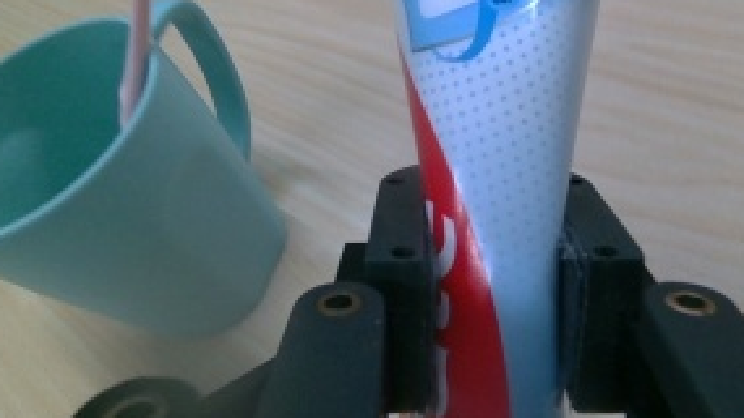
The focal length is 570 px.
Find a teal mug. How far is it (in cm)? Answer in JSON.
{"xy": [121, 218], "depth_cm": 16.0}
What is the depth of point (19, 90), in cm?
19.9
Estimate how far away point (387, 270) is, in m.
0.076
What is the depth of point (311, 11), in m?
0.332
